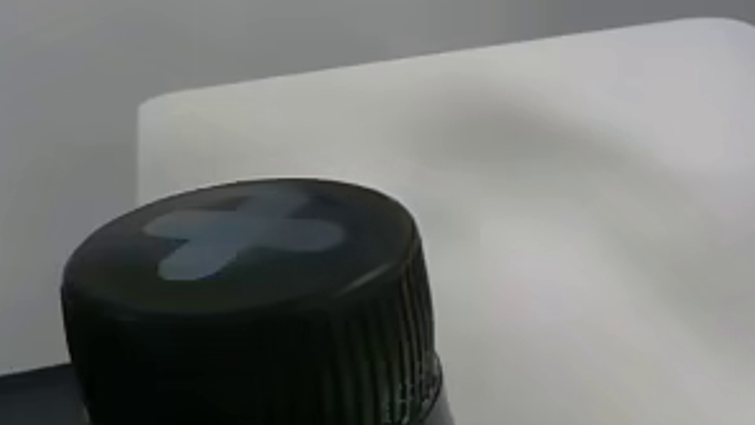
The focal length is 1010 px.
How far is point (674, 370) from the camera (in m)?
0.44
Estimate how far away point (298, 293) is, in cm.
7.3
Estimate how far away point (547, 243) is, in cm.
57.5
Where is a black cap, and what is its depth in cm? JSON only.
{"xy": [255, 380], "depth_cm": 7.3}
